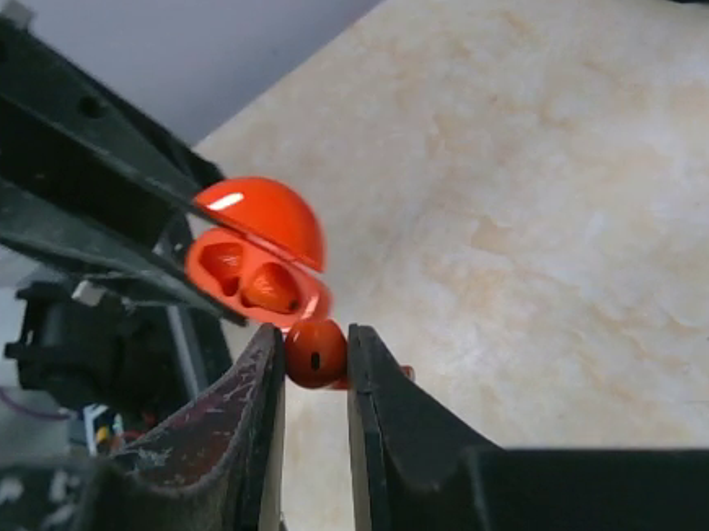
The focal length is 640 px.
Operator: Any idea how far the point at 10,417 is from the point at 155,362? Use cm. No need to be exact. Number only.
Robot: 22
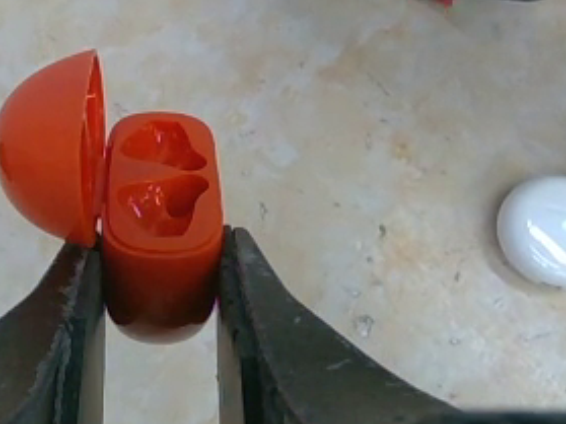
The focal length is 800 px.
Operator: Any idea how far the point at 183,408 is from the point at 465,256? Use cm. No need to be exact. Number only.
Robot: 14
